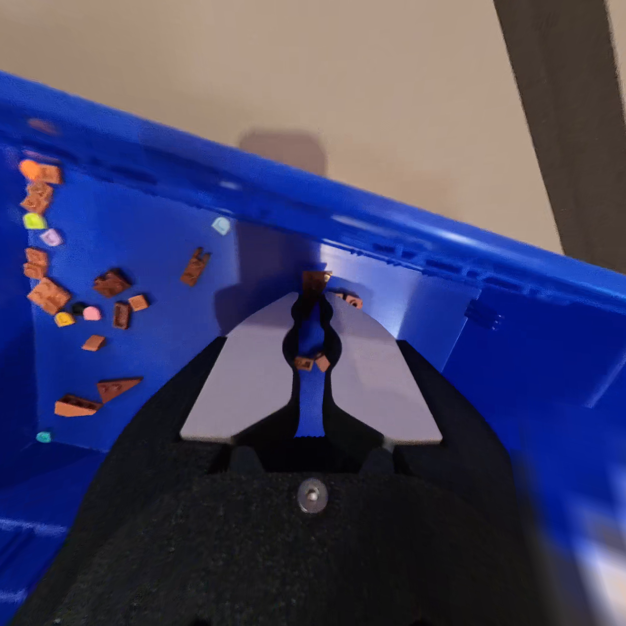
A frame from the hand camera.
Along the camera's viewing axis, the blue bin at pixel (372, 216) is 5.5 cm out.
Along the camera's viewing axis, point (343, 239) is 10.8 cm out.
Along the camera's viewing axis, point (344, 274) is 15.9 cm out.
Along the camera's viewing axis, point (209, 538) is 4.4 cm out.
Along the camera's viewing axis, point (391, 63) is 12.9 cm out.
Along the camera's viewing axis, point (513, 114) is 13.8 cm out.
